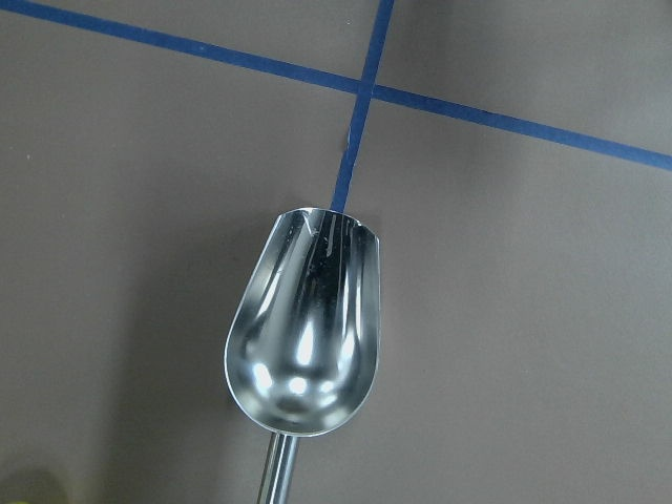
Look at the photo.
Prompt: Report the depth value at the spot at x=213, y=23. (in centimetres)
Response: 33.9cm.

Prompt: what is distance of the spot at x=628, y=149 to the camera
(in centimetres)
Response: 34.8cm.

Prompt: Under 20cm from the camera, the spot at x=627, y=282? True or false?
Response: False.

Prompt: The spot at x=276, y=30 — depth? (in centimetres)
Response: 34.0cm.

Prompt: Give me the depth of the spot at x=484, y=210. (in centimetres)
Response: 34.7cm.

